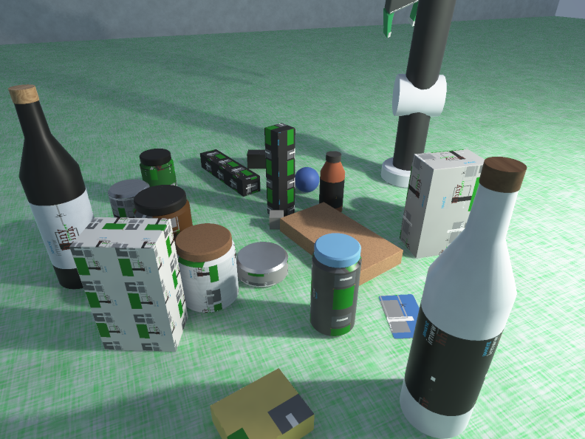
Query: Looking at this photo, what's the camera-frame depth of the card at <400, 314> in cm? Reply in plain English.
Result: Estimated at 59.3cm.
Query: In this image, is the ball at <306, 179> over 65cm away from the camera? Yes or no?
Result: Yes
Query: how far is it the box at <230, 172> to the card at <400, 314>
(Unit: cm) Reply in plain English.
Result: Around 50.3cm, point to point.
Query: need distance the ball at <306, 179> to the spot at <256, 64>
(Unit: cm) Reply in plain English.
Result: Best guess: 150.7cm.
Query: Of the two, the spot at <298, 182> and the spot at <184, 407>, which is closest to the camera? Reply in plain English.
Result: The spot at <184, 407> sits closer.
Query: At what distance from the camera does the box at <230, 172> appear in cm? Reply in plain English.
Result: Looks like 91.7cm.
